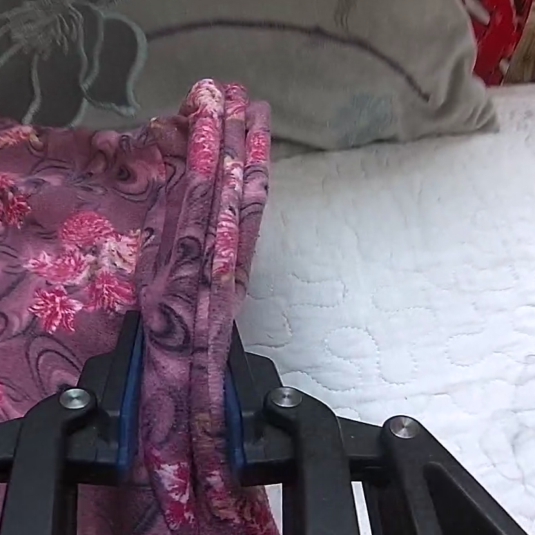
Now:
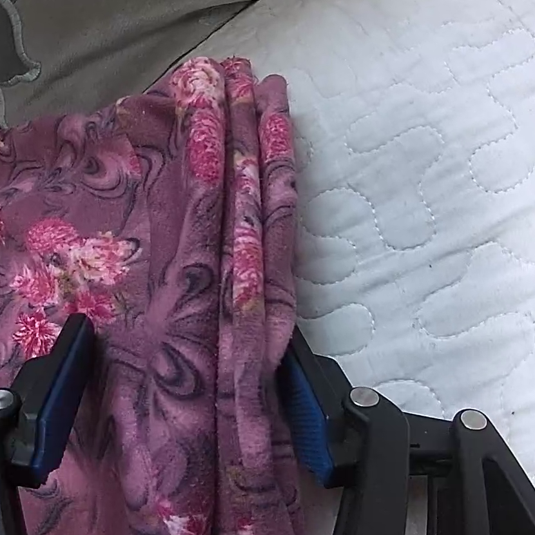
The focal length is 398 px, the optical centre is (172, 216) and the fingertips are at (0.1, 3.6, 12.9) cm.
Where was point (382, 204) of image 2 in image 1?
[385, 349]
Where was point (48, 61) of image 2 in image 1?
[149, 109]
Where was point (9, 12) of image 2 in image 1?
[138, 46]
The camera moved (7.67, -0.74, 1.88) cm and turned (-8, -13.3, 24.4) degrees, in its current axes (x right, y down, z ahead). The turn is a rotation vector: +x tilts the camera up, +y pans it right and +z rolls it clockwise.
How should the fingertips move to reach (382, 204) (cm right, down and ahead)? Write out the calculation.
Match in image 1: (385, 349)
Lens distortion: too large to triangulate
Depth ≈ 11.1 cm
Right of the camera ≈ 6.5 cm
Down from the camera ≈ -0.4 cm
Offset = (right, down, depth) − fingertips = (6.5, -0.4, 11.1) − (0.1, 3.6, 12.9) = (6.4, -4.0, -1.8) cm
Would the fingertips close on that exact spot? no
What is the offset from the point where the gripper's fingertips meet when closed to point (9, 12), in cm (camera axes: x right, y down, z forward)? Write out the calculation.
Match in image 1: (138, 46)
Lens distortion: too large to triangulate
Depth ≈ 19.4 cm
Right of the camera ≈ -9.5 cm
Down from the camera ≈ -11.8 cm
Offset = (right, down, depth) − fingertips = (-9.5, -11.8, 19.4) − (0.1, 3.6, 12.9) = (-9.6, -15.4, 6.5) cm
Would the fingertips close on that exact spot? no
